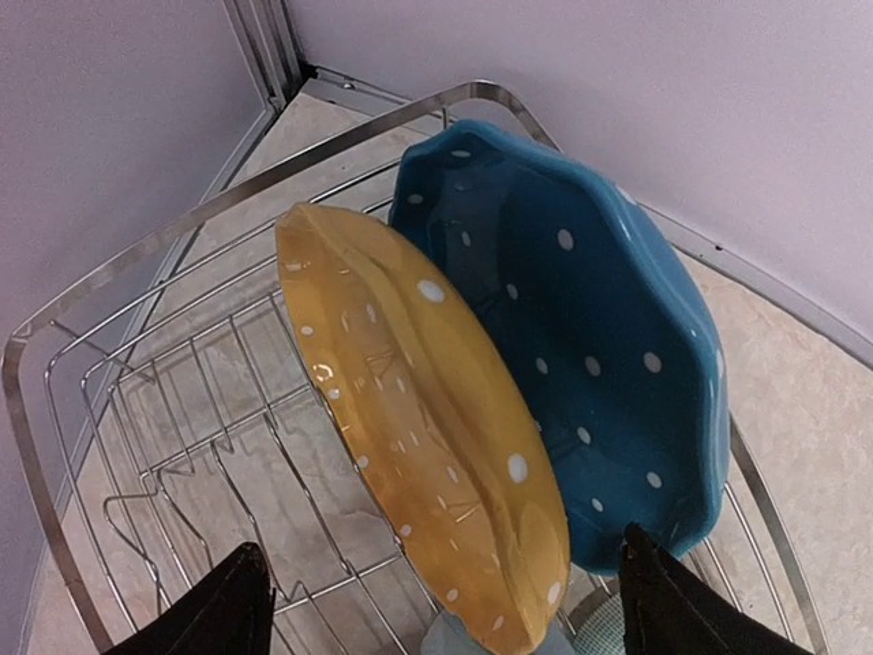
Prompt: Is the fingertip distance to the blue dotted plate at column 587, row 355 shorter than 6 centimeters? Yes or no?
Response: No

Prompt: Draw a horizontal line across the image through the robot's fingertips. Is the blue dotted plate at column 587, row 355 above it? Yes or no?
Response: Yes

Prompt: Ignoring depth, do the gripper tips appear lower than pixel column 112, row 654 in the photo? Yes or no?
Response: No

